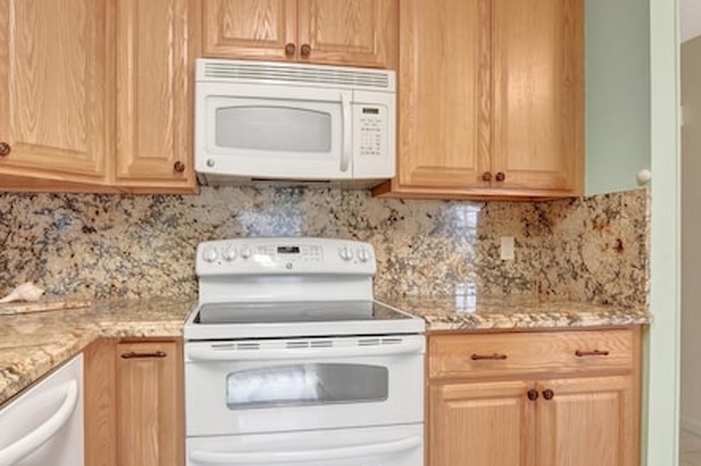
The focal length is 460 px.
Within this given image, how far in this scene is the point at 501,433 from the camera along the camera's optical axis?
169 centimetres

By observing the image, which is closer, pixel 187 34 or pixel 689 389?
pixel 187 34

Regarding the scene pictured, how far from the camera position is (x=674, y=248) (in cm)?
183

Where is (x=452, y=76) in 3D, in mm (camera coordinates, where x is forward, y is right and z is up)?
(1940, 413, 645)

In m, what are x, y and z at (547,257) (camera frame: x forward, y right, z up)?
(2.35, 0.95, -0.12)

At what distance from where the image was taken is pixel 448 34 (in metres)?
1.93

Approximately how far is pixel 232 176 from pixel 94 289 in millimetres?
808

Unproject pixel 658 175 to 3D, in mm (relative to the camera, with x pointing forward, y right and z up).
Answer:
(1809, 1127, 215)

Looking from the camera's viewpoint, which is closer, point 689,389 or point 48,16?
point 48,16

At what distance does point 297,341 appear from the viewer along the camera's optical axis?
144 centimetres

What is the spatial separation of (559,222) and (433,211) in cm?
59

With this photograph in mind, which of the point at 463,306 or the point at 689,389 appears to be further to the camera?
the point at 689,389

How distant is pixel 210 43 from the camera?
1.70 metres

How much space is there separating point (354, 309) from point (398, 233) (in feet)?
1.90

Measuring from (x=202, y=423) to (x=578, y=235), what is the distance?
1.75m

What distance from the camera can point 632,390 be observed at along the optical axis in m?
1.82

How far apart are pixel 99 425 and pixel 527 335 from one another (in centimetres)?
144

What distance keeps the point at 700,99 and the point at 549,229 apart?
62.6 inches

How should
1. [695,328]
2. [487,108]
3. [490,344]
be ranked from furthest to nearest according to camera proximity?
[695,328] > [487,108] > [490,344]

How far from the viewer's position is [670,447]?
1831mm

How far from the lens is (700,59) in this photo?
3.04 meters

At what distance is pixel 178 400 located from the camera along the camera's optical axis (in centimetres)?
142

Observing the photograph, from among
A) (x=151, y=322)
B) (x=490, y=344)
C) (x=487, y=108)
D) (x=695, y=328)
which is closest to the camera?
(x=151, y=322)
